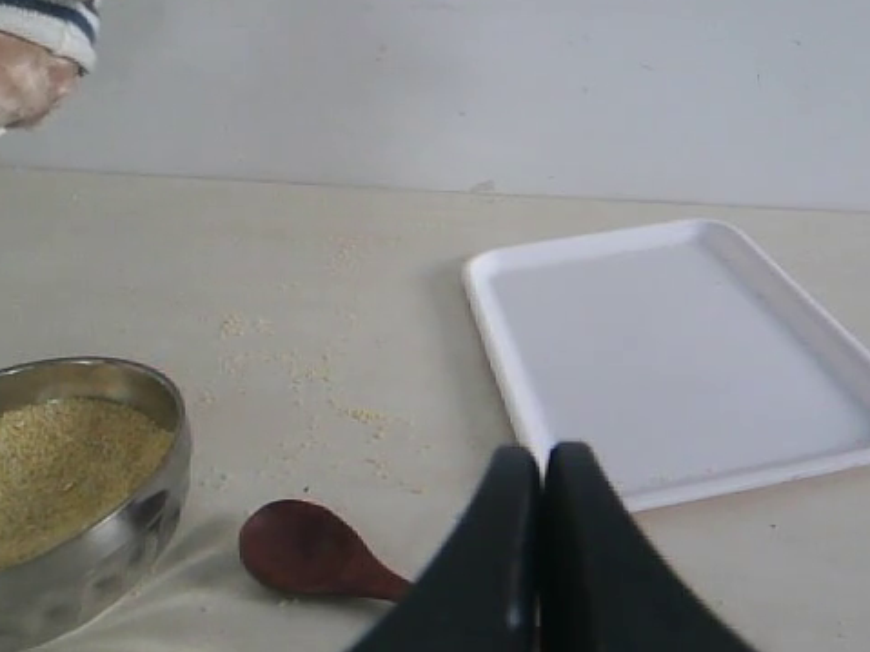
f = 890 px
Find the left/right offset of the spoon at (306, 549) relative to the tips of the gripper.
9.7 cm left, more or less.
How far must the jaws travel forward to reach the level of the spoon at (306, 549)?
21.1 cm or so.
